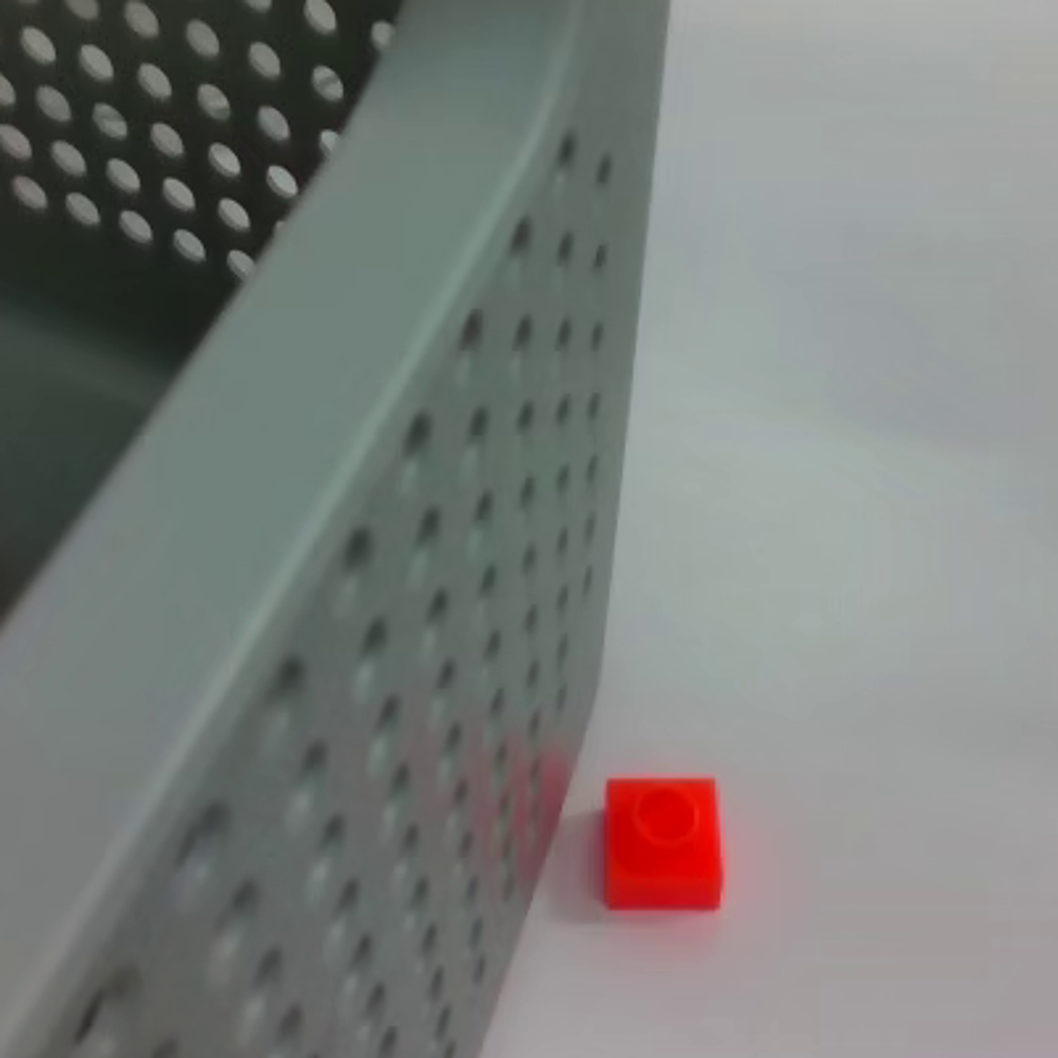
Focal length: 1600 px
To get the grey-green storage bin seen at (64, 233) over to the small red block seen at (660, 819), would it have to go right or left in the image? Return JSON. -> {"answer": "right"}
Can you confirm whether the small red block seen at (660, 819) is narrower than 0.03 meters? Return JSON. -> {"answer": true}
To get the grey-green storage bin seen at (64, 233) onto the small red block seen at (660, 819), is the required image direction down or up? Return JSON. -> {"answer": "down"}
